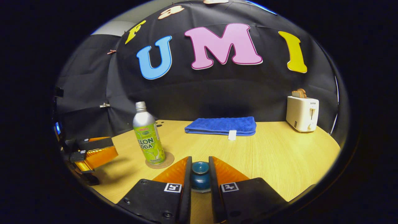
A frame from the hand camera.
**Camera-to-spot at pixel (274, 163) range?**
Around 7.0 in.

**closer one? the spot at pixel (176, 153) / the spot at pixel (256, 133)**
The spot at pixel (176, 153) is closest.

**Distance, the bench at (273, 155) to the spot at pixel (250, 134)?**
roughly 6.8 in

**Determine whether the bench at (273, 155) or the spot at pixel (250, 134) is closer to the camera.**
That's the bench at (273, 155).

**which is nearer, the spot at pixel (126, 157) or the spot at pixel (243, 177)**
Closer: the spot at pixel (243, 177)

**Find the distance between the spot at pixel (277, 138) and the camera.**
Estimated at 11.6 in.

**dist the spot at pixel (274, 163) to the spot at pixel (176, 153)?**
Around 12.4 in, point to point.

